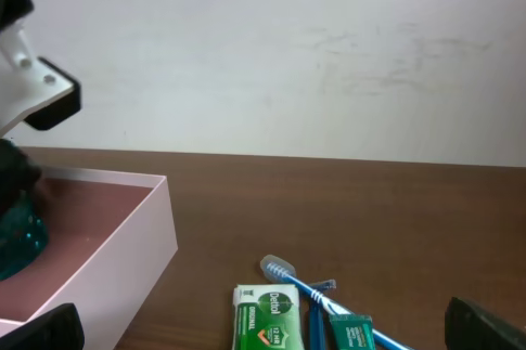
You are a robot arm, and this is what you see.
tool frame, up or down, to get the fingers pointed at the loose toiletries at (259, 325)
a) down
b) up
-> a
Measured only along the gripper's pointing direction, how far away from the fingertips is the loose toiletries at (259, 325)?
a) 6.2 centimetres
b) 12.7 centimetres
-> b
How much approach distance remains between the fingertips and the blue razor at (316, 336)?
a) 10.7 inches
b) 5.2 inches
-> b
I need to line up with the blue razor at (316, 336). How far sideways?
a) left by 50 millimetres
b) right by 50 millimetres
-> b
